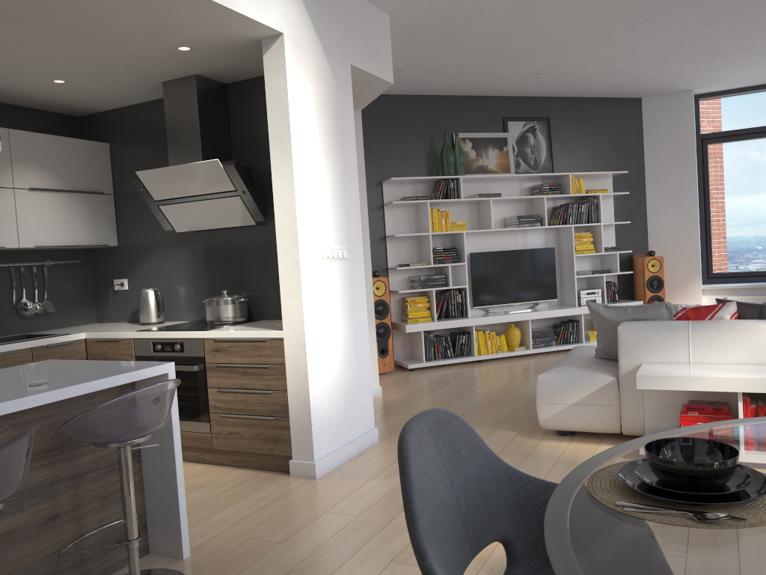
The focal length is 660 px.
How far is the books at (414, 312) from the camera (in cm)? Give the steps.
Endpoints: (402, 312), (430, 311)
Physical size ≈ 30.7 cm
Size in the image = √((430 - 402)² + (312 - 311)²) = 28 px
Distance from the camera = focal length × physical size / size in the image = 660 × 30.7 / 28 = 723.6 cm
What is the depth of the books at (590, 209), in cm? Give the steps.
Endpoints: (589, 196), (589, 223)
Physical size ≈ 31.9 cm
Size in the image = 223 - 196 = 27 px
Distance from the camera = focal length × physical size / size in the image = 660 × 31.9 / 27 = 779.8 cm
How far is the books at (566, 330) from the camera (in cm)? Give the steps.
Endpoints: (567, 319), (567, 344)
Physical size ≈ 28.3 cm
Size in the image = 344 - 319 = 25 px
Distance from the camera = focal length × physical size / size in the image = 660 × 28.3 / 25 = 747.1 cm
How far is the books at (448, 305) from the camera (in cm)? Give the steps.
Endpoints: (448, 290), (450, 318)
Physical size ≈ 31.8 cm
Size in the image = √((450 - 448)² + (318 - 290)²) = 28 px
Distance from the camera = focal length × physical size / size in the image = 660 × 31.8 / 28 = 749.6 cm
